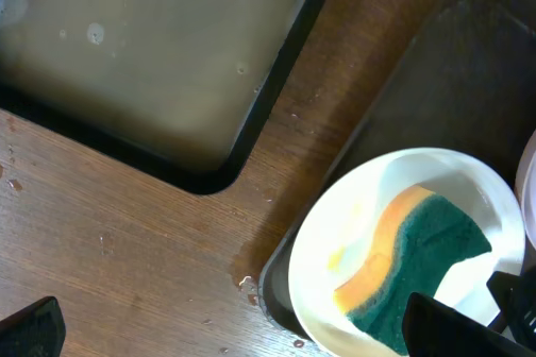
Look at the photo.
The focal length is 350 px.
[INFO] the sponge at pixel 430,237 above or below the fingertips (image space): above
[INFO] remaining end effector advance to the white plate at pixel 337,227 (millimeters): 163
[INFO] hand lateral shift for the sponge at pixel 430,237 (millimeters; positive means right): 139
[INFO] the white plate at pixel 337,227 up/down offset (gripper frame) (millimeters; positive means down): 73
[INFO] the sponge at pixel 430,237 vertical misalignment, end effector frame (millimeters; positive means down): 65
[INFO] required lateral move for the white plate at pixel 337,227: right
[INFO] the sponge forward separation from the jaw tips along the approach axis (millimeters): 136
